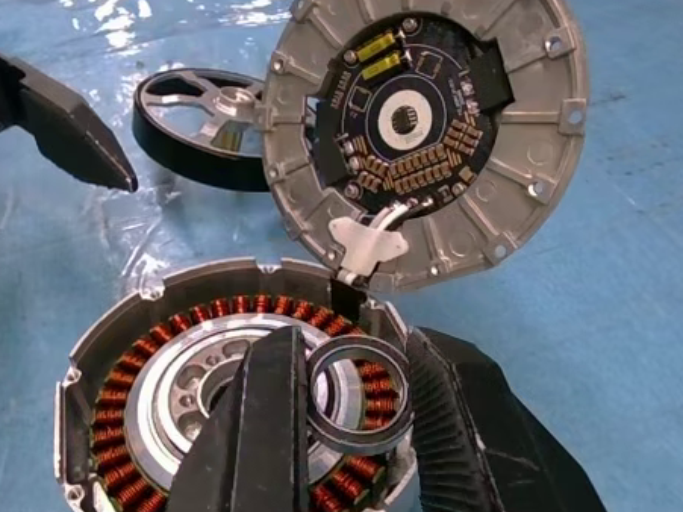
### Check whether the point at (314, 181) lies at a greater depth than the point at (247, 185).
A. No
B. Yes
A

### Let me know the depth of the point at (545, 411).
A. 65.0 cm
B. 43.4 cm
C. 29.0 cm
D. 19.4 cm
D

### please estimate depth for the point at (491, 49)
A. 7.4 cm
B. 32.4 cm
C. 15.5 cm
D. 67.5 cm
C

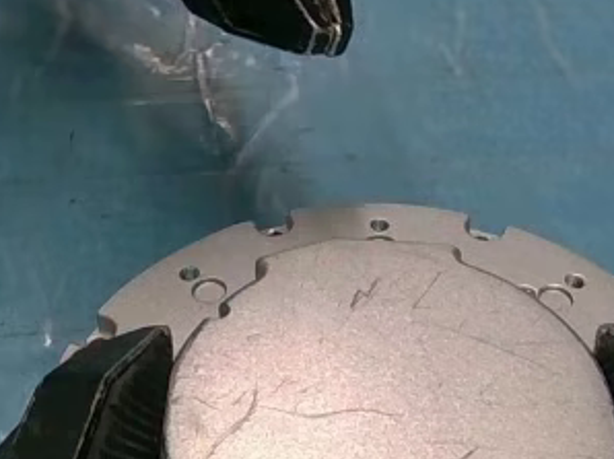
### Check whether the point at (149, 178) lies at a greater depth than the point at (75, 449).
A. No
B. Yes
B

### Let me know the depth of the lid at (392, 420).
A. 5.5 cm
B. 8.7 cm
B

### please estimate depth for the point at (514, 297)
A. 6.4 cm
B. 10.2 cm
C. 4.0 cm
B

